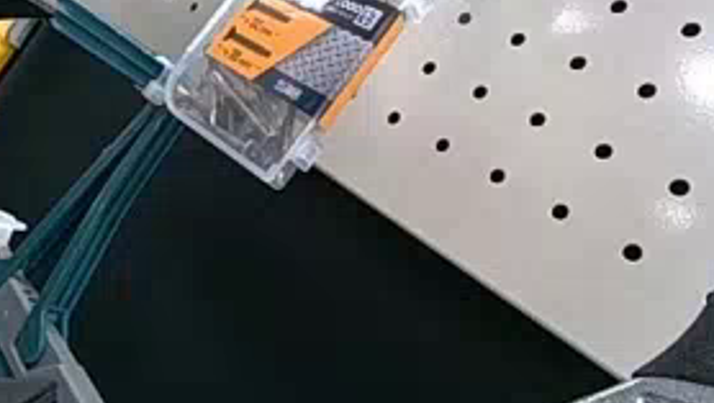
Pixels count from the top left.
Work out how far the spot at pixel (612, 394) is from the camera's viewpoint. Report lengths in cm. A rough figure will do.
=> 13
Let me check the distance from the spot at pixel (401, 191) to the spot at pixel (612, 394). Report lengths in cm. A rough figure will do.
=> 14
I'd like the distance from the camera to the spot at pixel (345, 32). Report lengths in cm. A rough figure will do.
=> 17
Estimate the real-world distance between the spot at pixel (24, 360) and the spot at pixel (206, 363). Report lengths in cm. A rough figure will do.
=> 11
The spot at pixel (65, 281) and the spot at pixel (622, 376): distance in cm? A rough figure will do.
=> 21
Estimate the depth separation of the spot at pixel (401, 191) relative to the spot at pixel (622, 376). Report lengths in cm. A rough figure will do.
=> 5
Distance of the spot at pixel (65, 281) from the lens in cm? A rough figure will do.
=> 21
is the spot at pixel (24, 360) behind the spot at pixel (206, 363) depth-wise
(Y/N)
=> N
